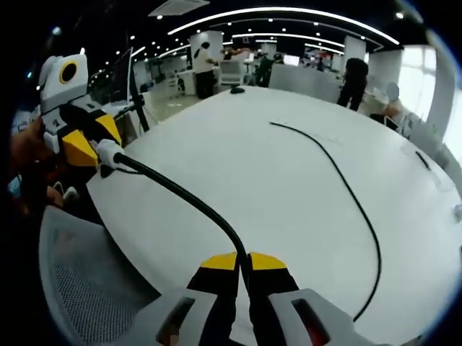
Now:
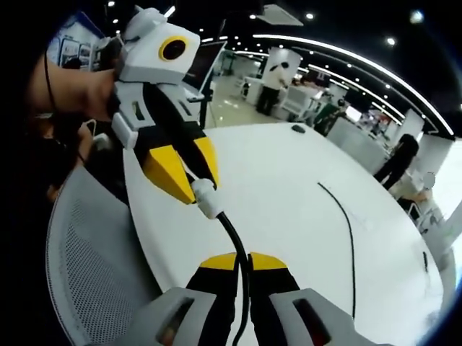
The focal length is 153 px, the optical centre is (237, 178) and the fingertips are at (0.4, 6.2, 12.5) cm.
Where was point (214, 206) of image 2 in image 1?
[112, 150]
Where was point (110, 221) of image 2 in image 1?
[89, 242]
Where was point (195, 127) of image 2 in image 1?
[99, 113]
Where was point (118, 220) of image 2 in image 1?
[97, 240]
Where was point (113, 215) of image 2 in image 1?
[91, 237]
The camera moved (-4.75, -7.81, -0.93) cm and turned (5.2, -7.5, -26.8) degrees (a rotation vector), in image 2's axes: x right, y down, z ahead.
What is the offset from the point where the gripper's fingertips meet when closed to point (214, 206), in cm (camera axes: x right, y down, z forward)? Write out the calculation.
In image 1: (112, 150)
Lens distortion: too large to triangulate
Depth by eye ≈ 10.8 cm
Right of the camera = (x - centre x) · depth / focal length = (214 - 237) · 10.8 / 153 = -1.6 cm
Down from the camera = (y - centre y) · depth / focal length = (206 - 178) · 10.8 / 153 = 2.0 cm
From the fingertips = (right, down, depth) - fingertips = (-1.6, 2.0, 10.8) - (0.4, 6.2, 12.5) = (-2.0, -4.2, -1.7) cm
Is that point where the fingertips would close? no
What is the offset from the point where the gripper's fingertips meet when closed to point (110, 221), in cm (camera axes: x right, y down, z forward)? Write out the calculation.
In image 1: (89, 242)
Lens distortion: too large to triangulate
Depth by eye ≈ 20.4 cm
Right of the camera ≈ -24.1 cm
Down from the camera ≈ 8.1 cm
From the fingertips = (right, down, depth) - fingertips = (-24.1, 8.1, 20.4) - (0.4, 6.2, 12.5) = (-24.5, 1.9, 7.9) cm
Is that point where the fingertips would close? no
